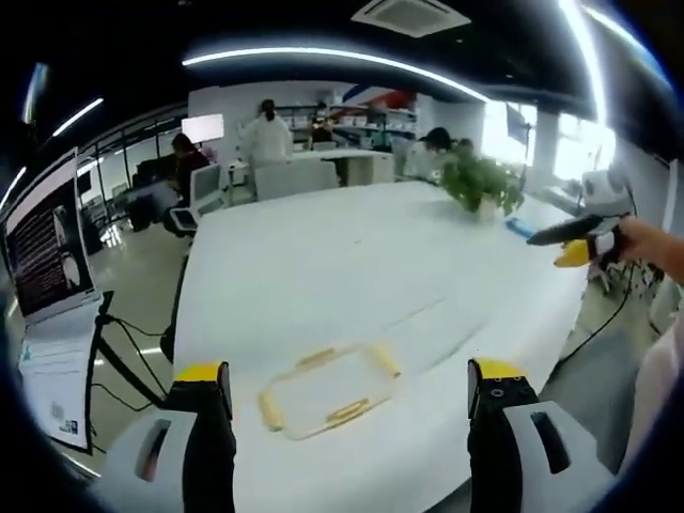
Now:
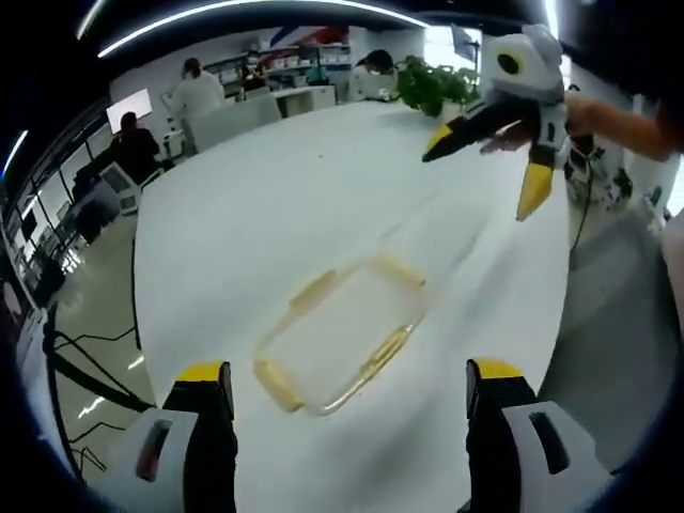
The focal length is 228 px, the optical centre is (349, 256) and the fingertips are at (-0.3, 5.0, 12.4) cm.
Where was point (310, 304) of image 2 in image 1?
[309, 367]
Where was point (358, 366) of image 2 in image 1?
[326, 415]
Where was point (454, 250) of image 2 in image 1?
[436, 352]
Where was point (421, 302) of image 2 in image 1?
[391, 388]
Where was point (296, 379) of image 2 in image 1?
[283, 412]
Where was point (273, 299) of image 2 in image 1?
[281, 357]
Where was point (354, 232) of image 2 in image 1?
[360, 321]
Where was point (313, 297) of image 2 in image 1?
[312, 363]
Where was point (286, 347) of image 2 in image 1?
[283, 391]
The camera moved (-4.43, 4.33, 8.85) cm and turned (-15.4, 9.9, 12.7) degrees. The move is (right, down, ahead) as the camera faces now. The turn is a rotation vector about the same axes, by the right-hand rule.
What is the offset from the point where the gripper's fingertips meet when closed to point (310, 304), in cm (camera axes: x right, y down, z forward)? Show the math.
Same point in image 1: (309, 367)
Lens distortion: small
With the camera's turn undone = (309, 367) rotated by (15.4, -9.9, -12.7) degrees = (291, 311)
Parallax in x = 291 - 310 = -19 px
Pixels from centre = 291 - 349 = -58 px
Depth = (focal length * move right - pixels from centre * move ahead) / parallax = (228 * (-4.43) - (-58) * 8.85) / (-19) = (-1010.04 - (-513.3)) / (-19) = -496.74 / (-19) = 26.1 cm
Right of the camera = (x - centre x) * depth / focal length = (310 - 349) * 26.1 / 228 = -4.5 cm
Down from the camera = (y - centre y) * depth / focal length = (304 - 256) * 26.1 / 228 = 5.5 cm
From the fingertips = (right, down, depth) - fingertips = (-4.5, 5.5, 26.1) - (-0.3, 5.0, 12.4) = (-4.2, 0.5, 13.7) cm
If I closed now, would that point be between the fingertips? no
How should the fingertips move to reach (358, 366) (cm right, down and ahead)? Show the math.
Same point in image 1: (326, 415)
Lens distortion: too large to triangulate
Depth: about 20.3 cm
Right of the camera: about 0.9 cm
Down from the camera: about 10.6 cm
From the fingertips = (right, down, depth) - fingertips = (0.9, 10.6, 20.3) - (-0.3, 5.0, 12.4) = (1.2, 5.6, 7.9) cm
If I closed now, would that point be between the fingertips? no
